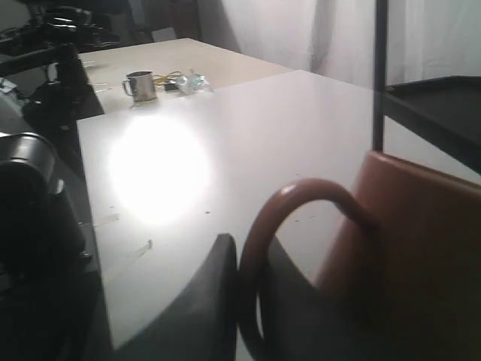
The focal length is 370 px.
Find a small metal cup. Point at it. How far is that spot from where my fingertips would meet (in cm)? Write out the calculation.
Where the fingertips would meet: at (244, 270), depth ≈ 12.0 cm
Small metal cup: at (139, 80), depth ≈ 121.6 cm
Ahead = object depth − fingertip depth = 121.6 − 12.0 = 109.6 cm
Right of the fingertips ≈ -32.9 cm
Down from the fingertips ≈ -31.2 cm
Straight-line distance = √(ahead² + right² + down²) = √(109.6² + (-32.9)² + (-31.2)²) = 118.6 cm
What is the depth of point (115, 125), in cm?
103.9
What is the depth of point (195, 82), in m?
1.303
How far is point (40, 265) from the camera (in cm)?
45.1
